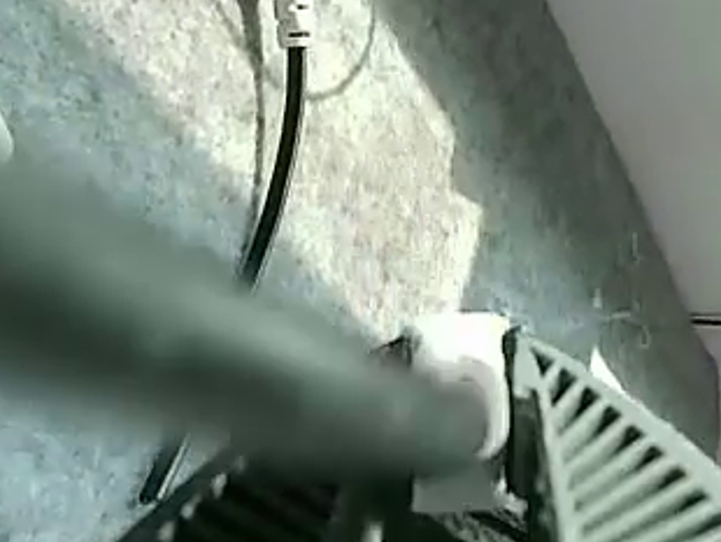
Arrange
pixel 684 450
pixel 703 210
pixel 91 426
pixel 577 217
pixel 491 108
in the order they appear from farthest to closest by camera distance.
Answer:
pixel 703 210, pixel 577 217, pixel 491 108, pixel 91 426, pixel 684 450

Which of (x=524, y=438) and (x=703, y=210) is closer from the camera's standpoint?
(x=524, y=438)

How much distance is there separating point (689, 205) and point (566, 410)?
0.527 meters

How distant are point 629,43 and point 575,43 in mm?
27

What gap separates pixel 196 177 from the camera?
26.9cm

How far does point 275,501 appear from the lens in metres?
0.101

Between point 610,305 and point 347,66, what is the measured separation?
27.5 cm

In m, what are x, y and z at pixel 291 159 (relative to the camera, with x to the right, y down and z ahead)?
(-0.019, -0.031, 0.293)

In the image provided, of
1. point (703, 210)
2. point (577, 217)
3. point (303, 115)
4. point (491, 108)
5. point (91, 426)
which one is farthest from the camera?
point (703, 210)

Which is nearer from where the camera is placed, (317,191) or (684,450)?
(684,450)

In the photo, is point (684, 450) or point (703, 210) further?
point (703, 210)

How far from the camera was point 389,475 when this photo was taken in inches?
4.41

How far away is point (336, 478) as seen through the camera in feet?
0.341

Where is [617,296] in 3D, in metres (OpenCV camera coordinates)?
(0.142, 0.015, 0.571)

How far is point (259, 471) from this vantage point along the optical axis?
10.4 centimetres

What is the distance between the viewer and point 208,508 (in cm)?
9.9

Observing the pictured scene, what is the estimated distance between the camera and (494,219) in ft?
1.412

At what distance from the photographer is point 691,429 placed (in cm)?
70.3

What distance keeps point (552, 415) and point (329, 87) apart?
0.230m

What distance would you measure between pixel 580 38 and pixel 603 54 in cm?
1.6

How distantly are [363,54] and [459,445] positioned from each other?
9.81 inches

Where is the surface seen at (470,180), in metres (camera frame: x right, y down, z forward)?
(0.043, -0.036, 0.412)

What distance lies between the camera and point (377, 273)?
0.345 metres
